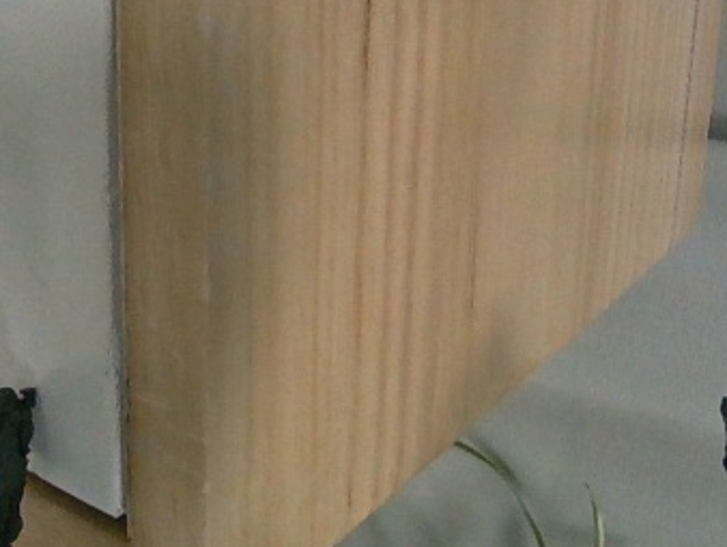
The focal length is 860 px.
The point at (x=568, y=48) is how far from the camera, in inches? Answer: 6.4
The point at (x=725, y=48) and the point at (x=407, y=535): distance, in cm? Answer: 29.7
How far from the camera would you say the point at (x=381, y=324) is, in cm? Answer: 11.4
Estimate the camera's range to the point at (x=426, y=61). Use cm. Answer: 11.2
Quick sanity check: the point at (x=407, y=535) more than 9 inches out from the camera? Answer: yes
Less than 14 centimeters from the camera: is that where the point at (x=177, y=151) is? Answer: yes
